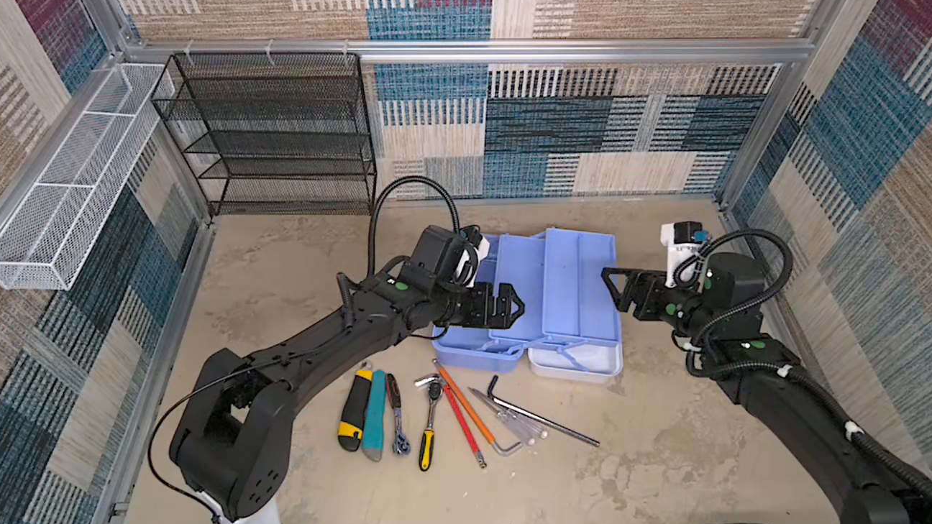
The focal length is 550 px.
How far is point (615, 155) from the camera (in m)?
1.196
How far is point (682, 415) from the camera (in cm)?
91.8
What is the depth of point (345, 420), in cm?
90.2
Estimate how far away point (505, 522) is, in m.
0.811
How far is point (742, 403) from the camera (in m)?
0.612
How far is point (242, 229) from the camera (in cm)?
120.5
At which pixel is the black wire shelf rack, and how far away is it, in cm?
(265, 132), 112.4 cm
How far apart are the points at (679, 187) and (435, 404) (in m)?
0.770
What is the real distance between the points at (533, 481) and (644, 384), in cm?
26.3
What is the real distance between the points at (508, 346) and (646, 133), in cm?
57.4
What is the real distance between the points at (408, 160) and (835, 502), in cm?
93.6
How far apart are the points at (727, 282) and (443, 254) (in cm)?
34.1
